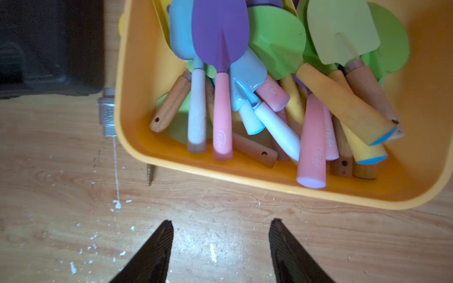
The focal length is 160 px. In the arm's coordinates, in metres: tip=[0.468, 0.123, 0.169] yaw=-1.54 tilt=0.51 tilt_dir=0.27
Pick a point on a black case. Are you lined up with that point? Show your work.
Black case: at (51, 31)
Where the gripper would land: (235, 176)
Gap right in the picture ≈ -0.239 m
Gap up in the picture ≈ 0.181 m
Picture right, in the arm's axes = (cos(yaw), sin(yaw)) = (cos(-1.54), sin(-1.54)) = (0.031, -1.000)
Picture up, in the arm's axes = (-sin(yaw), cos(yaw)) = (1.000, 0.031)
Move = gap right × picture right + gap up × picture up = -0.239 × (0.031, -1.000) + 0.181 × (1.000, 0.031) = (0.174, 0.245) m
New position = tip + move = (0.468, 0.123) + (0.174, 0.245) = (0.642, 0.368) m
Distance to move = √(0.174² + 0.245²) = 0.301 m
Lined up (within 0.02 m)? 0.301 ≥ 0.02, so no
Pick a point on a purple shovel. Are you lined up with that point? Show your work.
Purple shovel: at (220, 31)
Where the gripper would land: (235, 176)
Gap right in the picture ≈ -0.016 m
Gap up in the picture ≈ 0.176 m
Picture right, in the arm's axes = (cos(yaw), sin(yaw)) = (cos(-1.54), sin(-1.54)) = (0.031, -1.000)
Picture up, in the arm's axes = (-sin(yaw), cos(yaw)) = (1.000, 0.031)
Move = gap right × picture right + gap up × picture up = -0.016 × (0.031, -1.000) + 0.176 × (1.000, 0.031) = (0.176, 0.021) m
New position = tip + move = (0.468, 0.123) + (0.176, 0.021) = (0.644, 0.144) m
Distance to move = √(0.176² + 0.021²) = 0.177 m
Lined up (within 0.02 m)? 0.177 ≥ 0.02, so no
